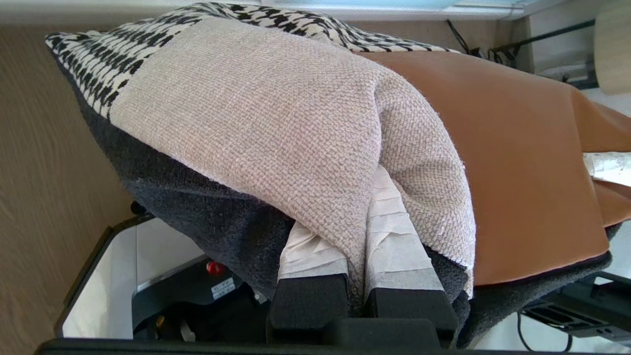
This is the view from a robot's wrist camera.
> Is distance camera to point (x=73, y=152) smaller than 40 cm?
no
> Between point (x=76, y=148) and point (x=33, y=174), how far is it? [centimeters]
Looks like 8.4 cm.
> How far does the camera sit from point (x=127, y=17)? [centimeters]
It's roughly 65.9 cm from the lens.
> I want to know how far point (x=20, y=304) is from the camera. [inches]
23.1 in, roughly.
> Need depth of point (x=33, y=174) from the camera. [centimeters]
Looks like 60.1 cm.
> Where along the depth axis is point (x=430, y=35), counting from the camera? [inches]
Its depth is about 58.7 in.
